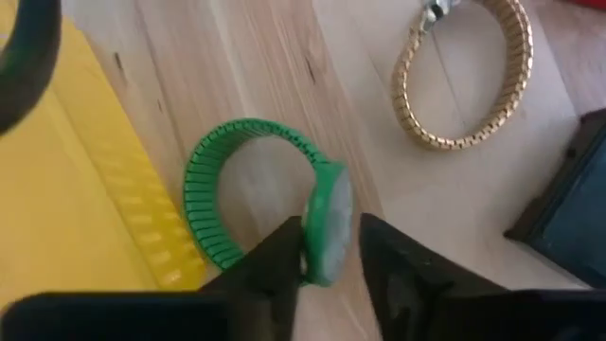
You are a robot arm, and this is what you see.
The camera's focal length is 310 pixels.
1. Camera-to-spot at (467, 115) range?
About 12.7cm from the camera.
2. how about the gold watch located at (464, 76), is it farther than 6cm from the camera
Yes
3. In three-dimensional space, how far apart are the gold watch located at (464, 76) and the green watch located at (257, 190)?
About 10.1cm.
